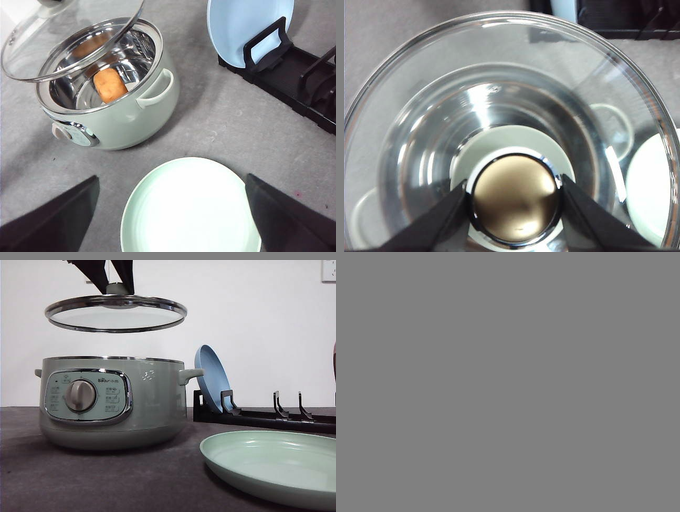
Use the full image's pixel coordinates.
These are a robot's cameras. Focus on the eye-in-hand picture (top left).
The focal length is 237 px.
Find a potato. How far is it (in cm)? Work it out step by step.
Location: (111, 86)
Endpoints: (96, 91), (121, 78)
Span in pixels = sqrt((121 - 96)^2 + (91 - 78)^2) = 28 px
True span: about 5.1 cm
Depth = focal length * true span / span in pixels = 237 * 5.1 / 28 = 43.2 cm
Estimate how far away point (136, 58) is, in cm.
48.6
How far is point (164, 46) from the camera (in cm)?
39.6
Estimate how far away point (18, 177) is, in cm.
49.1
